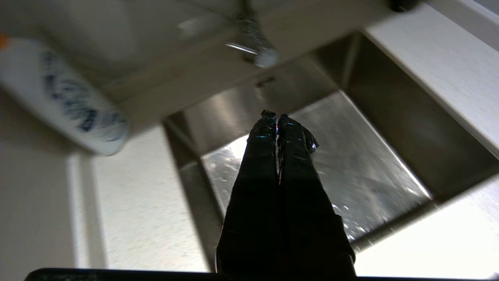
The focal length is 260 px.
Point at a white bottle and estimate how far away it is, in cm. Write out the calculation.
Location: (69, 101)
Endpoints: (41, 120), (81, 76)
Span in pixels = sqrt((81 - 41)**2 + (120 - 76)**2) = 59 px
Actual span ~ 9.3 cm
Distance = focal length * actual span / span in pixels = 260 * 9.3 / 59 = 41.0 cm
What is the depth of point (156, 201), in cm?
45.5
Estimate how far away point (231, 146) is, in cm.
72.0
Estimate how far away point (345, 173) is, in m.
0.646
